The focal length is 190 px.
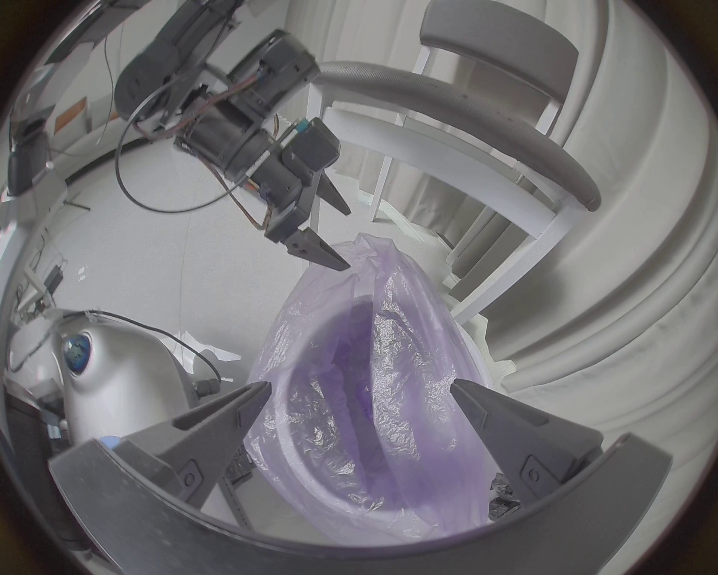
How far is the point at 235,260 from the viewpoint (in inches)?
19.43

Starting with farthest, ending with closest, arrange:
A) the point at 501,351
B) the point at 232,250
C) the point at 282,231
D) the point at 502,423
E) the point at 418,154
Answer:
the point at 232,250 > the point at 501,351 > the point at 418,154 > the point at 282,231 > the point at 502,423

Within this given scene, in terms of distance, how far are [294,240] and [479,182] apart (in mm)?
203

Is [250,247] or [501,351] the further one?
[250,247]

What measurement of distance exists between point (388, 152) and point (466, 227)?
533mm

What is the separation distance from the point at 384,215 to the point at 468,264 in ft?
1.283

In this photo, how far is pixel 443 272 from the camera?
0.640m

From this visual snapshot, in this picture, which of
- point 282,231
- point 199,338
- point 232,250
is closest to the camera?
point 282,231

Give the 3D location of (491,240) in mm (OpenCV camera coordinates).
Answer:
(368, -133, 467)

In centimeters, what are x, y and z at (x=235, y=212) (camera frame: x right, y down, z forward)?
(-45.7, -27.7, 60.8)

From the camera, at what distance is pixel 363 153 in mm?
804

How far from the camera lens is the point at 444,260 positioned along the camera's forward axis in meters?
0.679

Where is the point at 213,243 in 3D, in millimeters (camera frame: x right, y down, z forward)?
(-458, -142, 511)

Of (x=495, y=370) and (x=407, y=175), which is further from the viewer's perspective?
(x=407, y=175)

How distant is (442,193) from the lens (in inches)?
23.56

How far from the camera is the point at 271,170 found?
14.1 cm

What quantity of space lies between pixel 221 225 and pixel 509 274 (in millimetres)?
779

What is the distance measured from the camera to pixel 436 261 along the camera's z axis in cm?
66.8

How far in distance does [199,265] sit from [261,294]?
0.230m

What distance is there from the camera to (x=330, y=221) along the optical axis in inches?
26.53

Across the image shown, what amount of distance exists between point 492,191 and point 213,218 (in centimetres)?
79.3

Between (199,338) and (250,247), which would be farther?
(250,247)

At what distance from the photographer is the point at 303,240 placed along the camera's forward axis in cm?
16.8
